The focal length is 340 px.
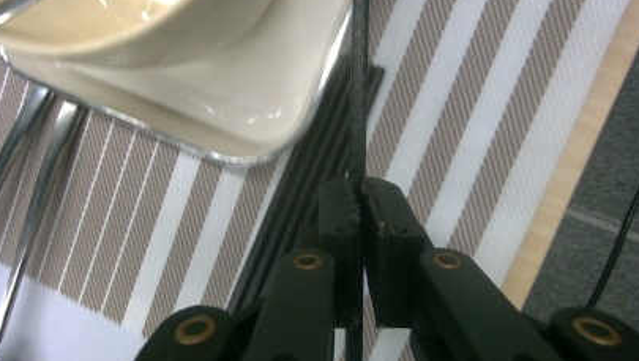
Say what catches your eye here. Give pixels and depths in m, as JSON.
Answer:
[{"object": "single black chopstick", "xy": [357, 87], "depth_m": 0.094}, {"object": "square plate", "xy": [251, 111], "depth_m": 0.152}]

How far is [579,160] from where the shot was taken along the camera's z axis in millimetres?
150

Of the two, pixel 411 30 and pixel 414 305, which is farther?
pixel 411 30

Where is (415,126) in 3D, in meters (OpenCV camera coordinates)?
(0.040, -0.022, 0.142)

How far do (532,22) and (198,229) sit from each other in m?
0.166

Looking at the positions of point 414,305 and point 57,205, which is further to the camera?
point 57,205

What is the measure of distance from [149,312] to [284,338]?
142 millimetres

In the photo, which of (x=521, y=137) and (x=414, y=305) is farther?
(x=521, y=137)

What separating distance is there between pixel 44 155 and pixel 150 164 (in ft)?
0.163

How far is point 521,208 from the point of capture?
13.6 centimetres

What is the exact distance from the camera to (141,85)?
160 millimetres

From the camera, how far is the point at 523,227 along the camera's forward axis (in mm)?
136

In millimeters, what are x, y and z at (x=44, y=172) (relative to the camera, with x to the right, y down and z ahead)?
(-127, -4, 160)

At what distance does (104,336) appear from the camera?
168mm

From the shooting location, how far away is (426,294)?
2.55 inches

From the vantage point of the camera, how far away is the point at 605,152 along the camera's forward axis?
69.7 centimetres

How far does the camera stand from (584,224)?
70.5 cm

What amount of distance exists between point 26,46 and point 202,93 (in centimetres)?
7.0
